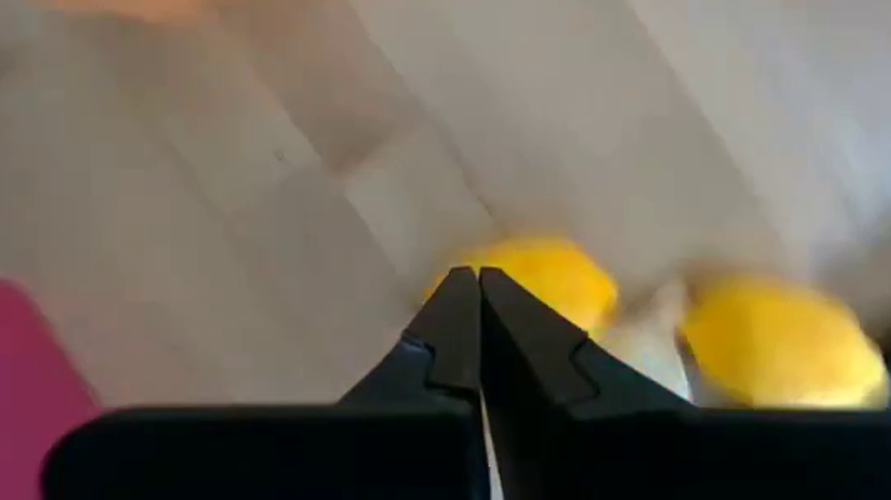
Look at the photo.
The approach depth from the fingertips to the lemon is about 8.5 centimeters.
